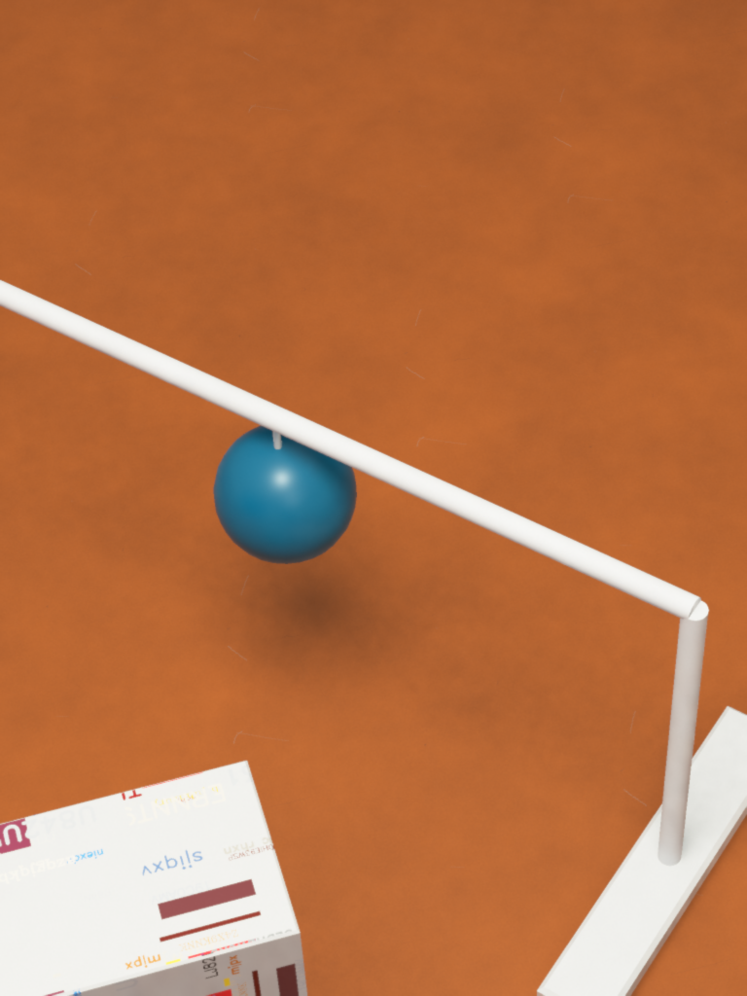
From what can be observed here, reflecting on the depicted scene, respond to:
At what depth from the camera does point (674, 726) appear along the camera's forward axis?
34.71 inches

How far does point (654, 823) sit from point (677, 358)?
0.914 ft

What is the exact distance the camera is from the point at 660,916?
936 mm

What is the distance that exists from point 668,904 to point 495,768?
0.330 feet

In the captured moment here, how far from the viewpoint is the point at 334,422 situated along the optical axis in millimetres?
1135

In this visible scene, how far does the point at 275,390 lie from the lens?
3.776 feet

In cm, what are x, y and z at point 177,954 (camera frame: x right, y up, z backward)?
(-5.6, -13.1, -68.0)

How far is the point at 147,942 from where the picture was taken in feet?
2.241

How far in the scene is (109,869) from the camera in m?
0.700

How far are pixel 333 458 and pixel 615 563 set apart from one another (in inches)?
5.27

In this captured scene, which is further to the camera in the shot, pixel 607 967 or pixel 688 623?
pixel 607 967

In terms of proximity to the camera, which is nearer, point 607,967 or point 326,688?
point 607,967

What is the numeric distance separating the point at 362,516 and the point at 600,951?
25.7 cm

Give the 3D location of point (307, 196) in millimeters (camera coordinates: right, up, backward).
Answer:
(-35, 158, -1243)

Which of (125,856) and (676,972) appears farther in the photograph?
(676,972)

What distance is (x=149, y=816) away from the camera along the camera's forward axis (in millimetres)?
711

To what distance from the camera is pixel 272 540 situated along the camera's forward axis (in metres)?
0.916
